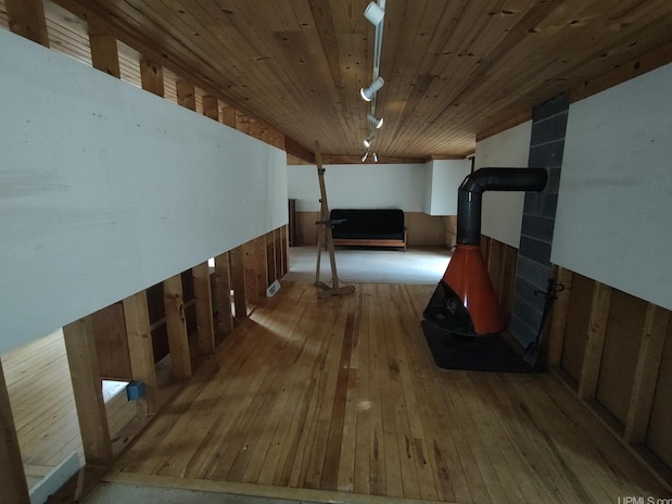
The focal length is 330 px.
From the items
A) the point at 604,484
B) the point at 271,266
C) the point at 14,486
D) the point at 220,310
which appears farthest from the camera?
the point at 271,266

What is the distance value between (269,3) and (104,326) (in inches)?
98.9

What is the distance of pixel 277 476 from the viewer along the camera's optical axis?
1.65 metres

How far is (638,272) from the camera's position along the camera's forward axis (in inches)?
65.8

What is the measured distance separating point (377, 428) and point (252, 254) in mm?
2545

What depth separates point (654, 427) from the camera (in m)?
1.81

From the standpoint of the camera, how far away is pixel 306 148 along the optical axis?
6.12 m

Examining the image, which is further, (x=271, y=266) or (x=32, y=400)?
(x=271, y=266)

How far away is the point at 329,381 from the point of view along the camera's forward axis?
2458 mm

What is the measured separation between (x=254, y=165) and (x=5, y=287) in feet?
7.98

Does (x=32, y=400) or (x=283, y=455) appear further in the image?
(x=32, y=400)

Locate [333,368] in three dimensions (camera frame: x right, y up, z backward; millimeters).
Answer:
(-19, -941, -2636)

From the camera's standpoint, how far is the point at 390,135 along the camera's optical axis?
4.68m

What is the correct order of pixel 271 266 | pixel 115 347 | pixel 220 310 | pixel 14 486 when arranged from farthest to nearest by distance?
pixel 271 266 → pixel 220 310 → pixel 115 347 → pixel 14 486

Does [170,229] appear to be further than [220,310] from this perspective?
No

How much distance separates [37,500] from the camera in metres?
1.45

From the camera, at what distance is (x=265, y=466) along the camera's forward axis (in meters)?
1.71

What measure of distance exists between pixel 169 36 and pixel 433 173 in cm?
617

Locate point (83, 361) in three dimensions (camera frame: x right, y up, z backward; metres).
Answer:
(-1.19, -0.51, -1.52)

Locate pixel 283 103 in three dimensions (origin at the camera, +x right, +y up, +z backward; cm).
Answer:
(-47, 134, -296)

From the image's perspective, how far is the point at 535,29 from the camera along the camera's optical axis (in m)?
1.47

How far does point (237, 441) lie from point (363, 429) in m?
0.74

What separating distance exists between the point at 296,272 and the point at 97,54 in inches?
172
